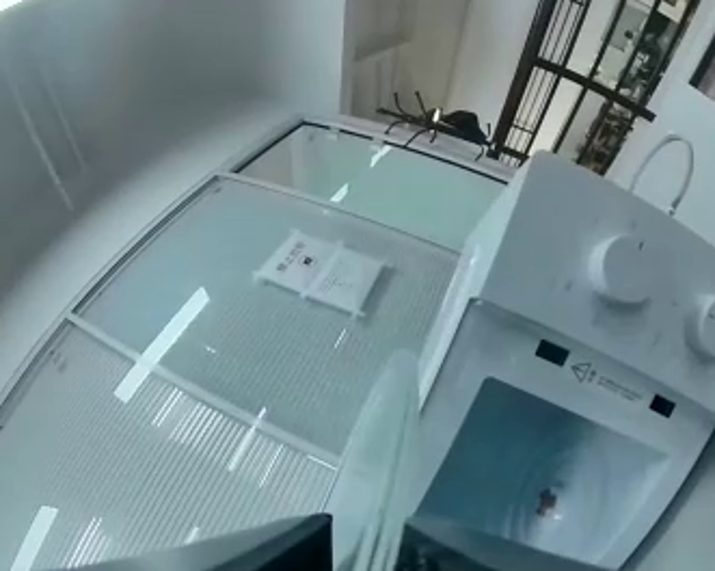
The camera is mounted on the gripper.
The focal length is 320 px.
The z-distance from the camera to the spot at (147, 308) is 1.21 m.
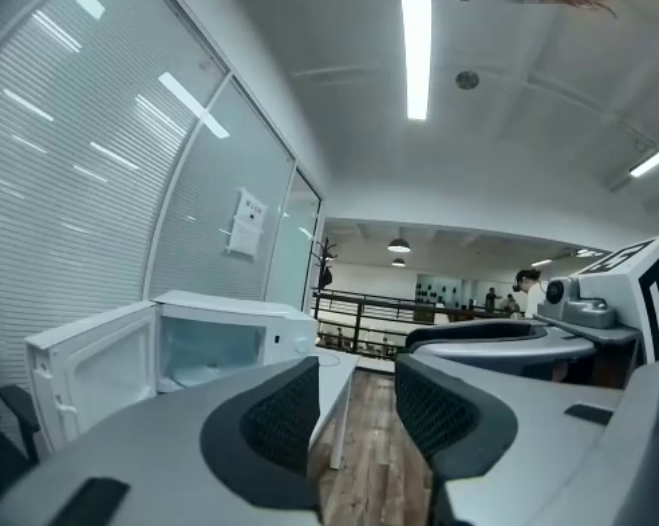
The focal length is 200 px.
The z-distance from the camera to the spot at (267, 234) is 1.79 m.
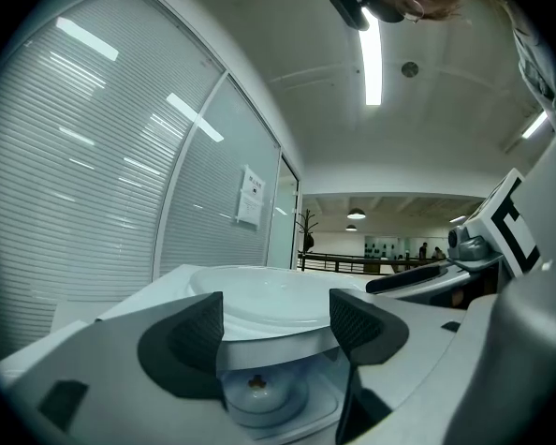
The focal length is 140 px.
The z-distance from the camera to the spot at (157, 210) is 0.54 m.
